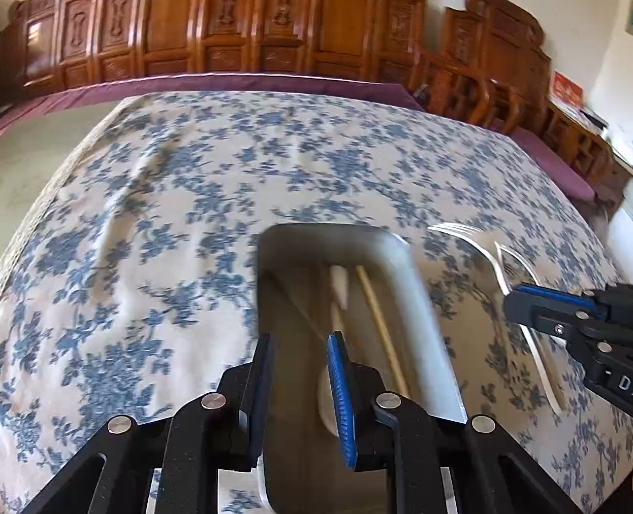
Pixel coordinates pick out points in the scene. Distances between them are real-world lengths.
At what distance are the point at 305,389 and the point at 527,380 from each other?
0.22 metres

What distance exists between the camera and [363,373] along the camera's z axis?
0.09m

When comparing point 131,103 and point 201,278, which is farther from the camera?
point 131,103

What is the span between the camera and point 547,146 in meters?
1.15

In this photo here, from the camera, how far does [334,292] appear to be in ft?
0.88

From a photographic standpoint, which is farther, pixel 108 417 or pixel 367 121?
pixel 367 121

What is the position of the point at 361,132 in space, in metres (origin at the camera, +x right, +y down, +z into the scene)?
(0.080, -0.216, 0.510)

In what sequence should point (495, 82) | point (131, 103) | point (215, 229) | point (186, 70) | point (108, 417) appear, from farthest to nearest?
point (186, 70) > point (495, 82) > point (131, 103) > point (215, 229) > point (108, 417)

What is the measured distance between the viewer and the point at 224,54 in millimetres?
1021

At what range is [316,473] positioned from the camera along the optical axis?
6.67 inches

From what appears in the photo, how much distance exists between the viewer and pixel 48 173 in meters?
0.33

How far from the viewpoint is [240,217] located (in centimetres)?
31.9

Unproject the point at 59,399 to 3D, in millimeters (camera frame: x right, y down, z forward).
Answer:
(-194, 108, 159)

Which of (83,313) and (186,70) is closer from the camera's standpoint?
(83,313)

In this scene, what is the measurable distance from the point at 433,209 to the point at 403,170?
0.294 ft

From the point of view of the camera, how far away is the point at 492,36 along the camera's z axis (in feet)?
3.40

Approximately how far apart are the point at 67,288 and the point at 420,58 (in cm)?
137.2

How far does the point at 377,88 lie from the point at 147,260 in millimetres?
1144

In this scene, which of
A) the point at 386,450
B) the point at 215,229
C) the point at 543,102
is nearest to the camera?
the point at 386,450

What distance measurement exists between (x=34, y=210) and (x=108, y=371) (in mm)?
273

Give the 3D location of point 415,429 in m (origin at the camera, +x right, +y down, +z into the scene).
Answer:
(0.024, 0.041, 0.064)

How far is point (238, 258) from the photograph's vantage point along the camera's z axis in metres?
0.28

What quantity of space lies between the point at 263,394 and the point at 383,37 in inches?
54.77
